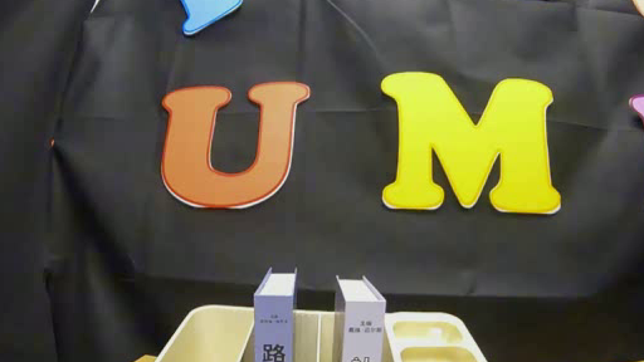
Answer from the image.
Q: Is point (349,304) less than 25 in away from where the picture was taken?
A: Yes
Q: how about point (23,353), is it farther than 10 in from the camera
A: Yes
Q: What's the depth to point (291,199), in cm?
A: 70.0 cm
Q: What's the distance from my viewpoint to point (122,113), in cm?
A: 75.2 cm
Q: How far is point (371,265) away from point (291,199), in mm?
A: 193 mm
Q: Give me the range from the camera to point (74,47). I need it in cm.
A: 76.7 cm
